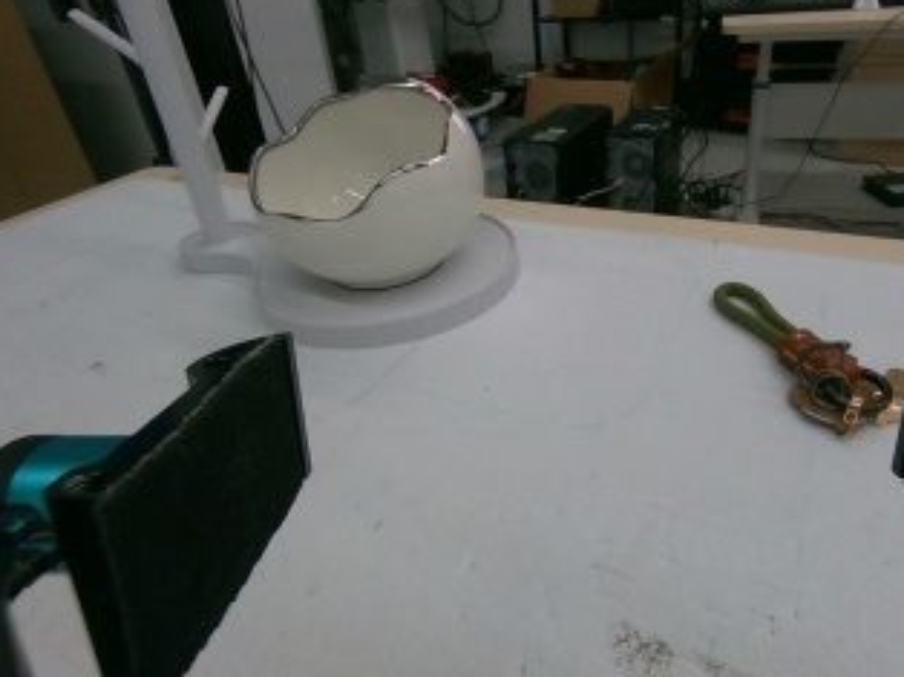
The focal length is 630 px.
Prompt: What would you say the width of the white bowl at column 390, row 194 is?
Response: roughly 12.1 cm

Prompt: i need the depth for the white bowl at column 390, row 194
Response: roughly 31.6 cm

